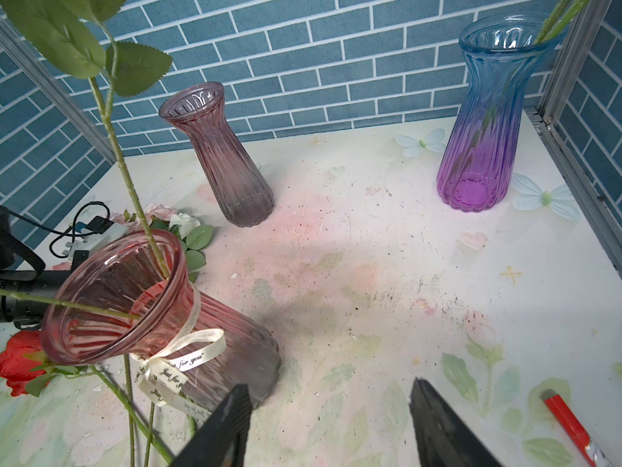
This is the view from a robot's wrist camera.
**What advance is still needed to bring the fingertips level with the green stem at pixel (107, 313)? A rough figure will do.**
102 mm.

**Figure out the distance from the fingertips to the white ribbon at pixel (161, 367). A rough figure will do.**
155 mm.

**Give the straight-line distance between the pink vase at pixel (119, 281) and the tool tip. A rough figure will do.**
211 mm.

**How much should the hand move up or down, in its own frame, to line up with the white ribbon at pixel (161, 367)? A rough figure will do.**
71 mm down.

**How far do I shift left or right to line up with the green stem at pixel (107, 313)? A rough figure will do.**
171 mm left.

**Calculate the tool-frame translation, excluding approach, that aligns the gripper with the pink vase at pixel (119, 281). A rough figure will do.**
169 mm left and 35 mm down.

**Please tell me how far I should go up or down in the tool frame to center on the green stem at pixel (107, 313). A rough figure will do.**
51 mm down.

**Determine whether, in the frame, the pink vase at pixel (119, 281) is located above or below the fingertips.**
Above.

